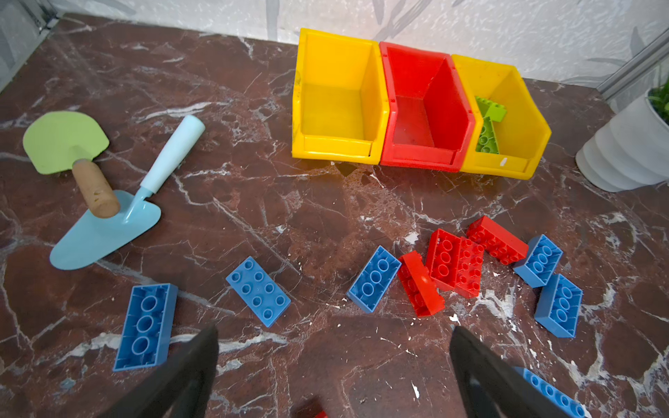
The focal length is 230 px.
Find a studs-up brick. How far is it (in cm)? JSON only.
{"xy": [561, 298], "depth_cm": 28.7}
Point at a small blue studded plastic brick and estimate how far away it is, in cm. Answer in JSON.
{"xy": [249, 280], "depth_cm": 24.0}
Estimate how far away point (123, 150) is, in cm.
29.9
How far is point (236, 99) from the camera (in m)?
0.367
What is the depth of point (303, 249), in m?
0.283
